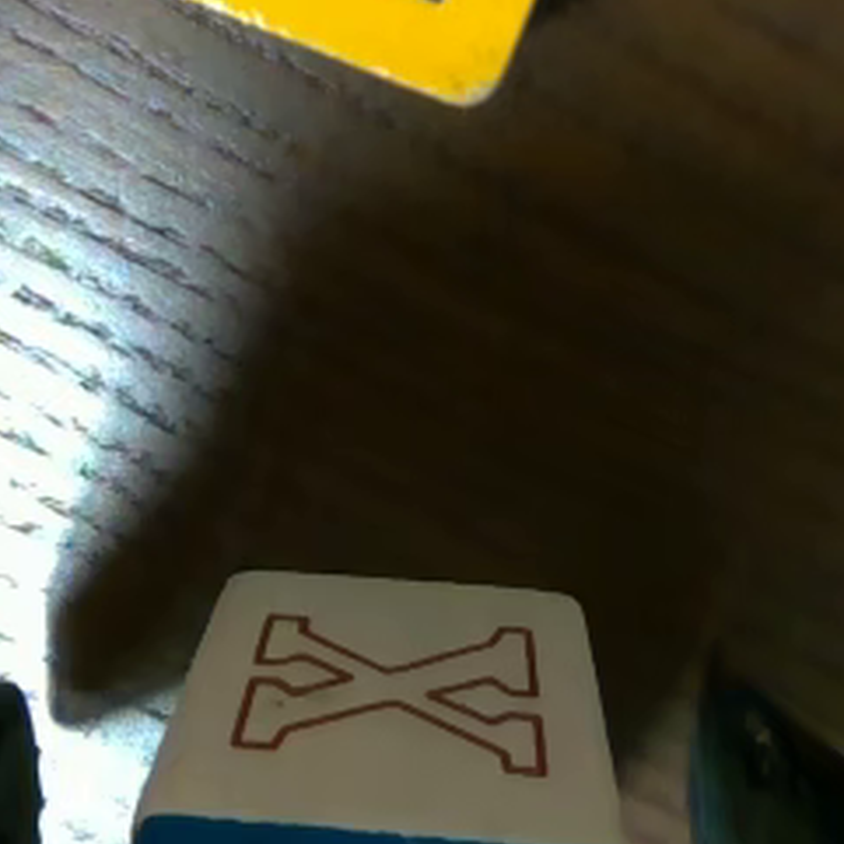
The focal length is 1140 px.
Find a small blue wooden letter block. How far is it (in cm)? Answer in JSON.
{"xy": [379, 793], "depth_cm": 6.9}
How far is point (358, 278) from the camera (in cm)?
8.7
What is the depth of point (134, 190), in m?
0.087
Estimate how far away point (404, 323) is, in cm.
8.8
